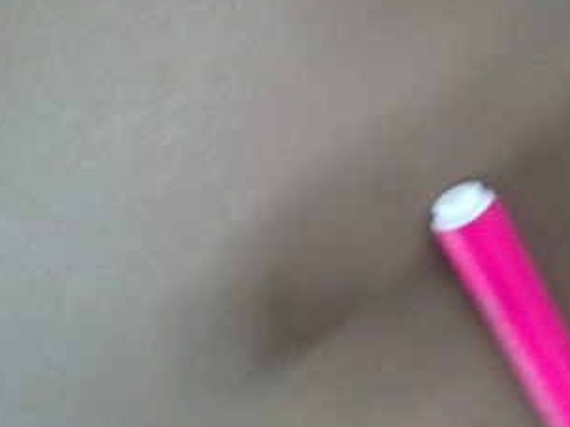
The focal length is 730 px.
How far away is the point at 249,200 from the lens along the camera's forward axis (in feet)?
0.602

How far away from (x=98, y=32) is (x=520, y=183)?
107 millimetres

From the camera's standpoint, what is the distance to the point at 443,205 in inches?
6.80

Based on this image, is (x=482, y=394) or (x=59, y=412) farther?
(x=59, y=412)

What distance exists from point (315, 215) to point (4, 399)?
101 millimetres

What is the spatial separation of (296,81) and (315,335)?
6.5 centimetres

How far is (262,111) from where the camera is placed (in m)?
0.177

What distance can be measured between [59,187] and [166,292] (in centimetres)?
3.7

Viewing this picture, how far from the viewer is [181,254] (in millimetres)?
190

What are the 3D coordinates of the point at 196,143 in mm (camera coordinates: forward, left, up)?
(182, 21, 17)

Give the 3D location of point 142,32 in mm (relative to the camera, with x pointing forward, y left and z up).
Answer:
(177, 33, 43)

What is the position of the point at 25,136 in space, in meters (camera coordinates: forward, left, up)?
(0.189, 0.063, 0.019)

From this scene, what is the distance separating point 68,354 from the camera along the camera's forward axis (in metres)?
0.203

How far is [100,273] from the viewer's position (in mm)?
195

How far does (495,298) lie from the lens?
0.171 metres

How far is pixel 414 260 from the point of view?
18.1 cm

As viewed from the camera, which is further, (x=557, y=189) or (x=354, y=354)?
(x=354, y=354)

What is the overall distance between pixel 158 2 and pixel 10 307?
0.293 feet

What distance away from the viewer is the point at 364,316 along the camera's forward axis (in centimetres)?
18.7

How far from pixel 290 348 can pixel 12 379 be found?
0.076m

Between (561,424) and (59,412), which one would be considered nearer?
(561,424)
